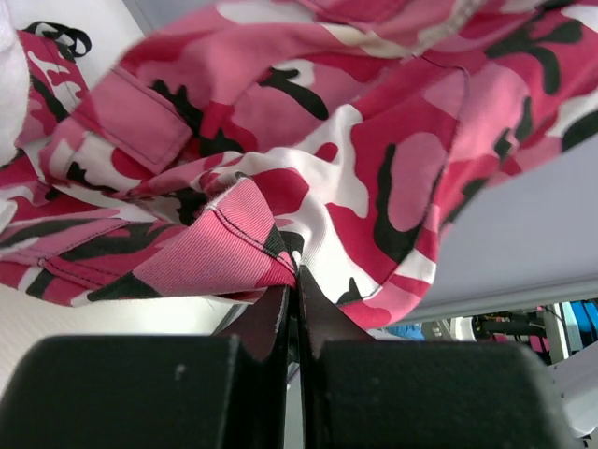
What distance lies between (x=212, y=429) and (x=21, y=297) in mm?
425

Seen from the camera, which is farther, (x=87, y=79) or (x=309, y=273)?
(x=87, y=79)

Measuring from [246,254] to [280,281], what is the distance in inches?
0.57

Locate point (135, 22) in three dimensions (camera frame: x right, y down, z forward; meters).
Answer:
(-0.261, -0.324, 0.577)

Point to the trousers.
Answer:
(326, 140)

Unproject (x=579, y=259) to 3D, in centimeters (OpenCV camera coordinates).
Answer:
(44.5, 5.2, 57.7)

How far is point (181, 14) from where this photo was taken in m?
0.650

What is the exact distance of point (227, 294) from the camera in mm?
129

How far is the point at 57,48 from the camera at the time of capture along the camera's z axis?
1.468ft

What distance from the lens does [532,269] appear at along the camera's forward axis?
61.4 centimetres

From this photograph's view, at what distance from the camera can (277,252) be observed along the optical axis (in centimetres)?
12.4

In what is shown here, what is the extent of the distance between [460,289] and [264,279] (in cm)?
64.7

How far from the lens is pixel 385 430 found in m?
0.029

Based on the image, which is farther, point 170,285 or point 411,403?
point 170,285

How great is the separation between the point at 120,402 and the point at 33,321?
0.420 metres

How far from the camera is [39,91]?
407mm

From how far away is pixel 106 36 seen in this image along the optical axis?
1.710 feet

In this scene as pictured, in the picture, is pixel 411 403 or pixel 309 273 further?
pixel 309 273
